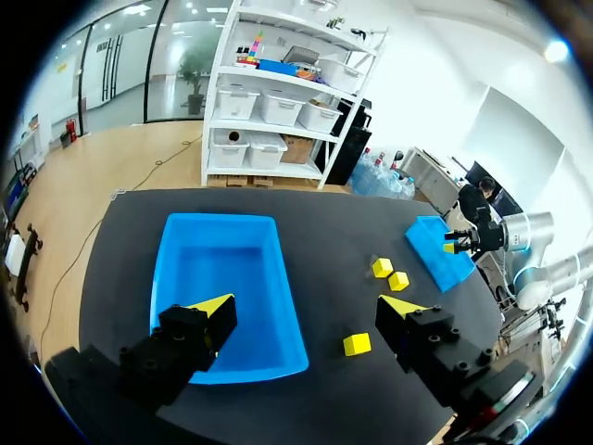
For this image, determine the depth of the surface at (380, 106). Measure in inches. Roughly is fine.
Depth: 80 inches.
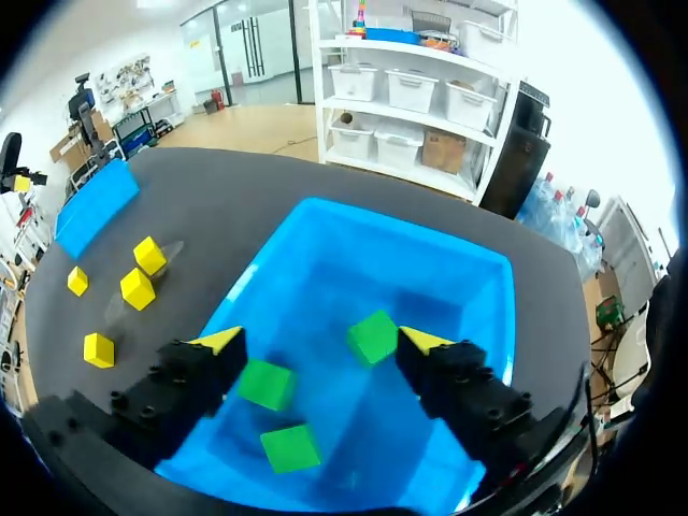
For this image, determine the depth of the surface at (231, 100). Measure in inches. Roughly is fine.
Depth: 121 inches.
